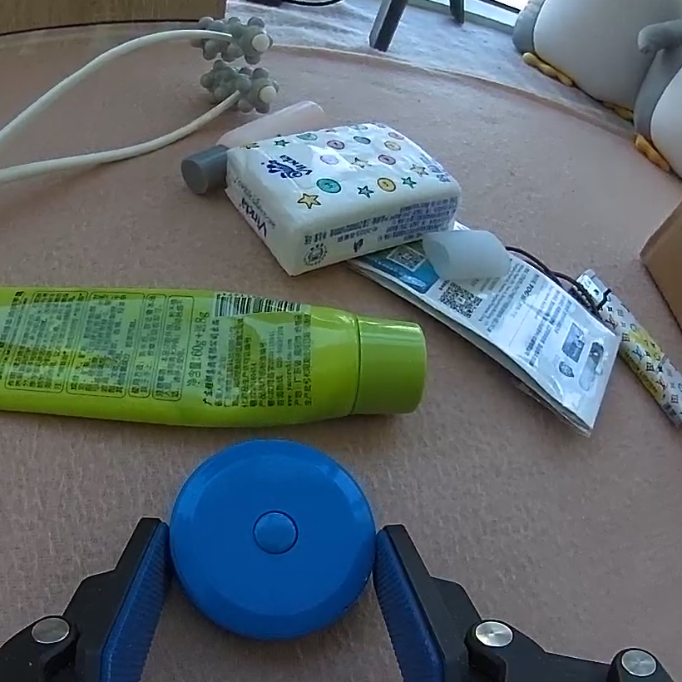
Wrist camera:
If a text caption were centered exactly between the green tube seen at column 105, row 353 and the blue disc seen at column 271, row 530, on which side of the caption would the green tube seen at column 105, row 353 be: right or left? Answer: left
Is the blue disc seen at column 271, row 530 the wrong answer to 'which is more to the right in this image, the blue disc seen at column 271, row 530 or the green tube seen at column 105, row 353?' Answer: no
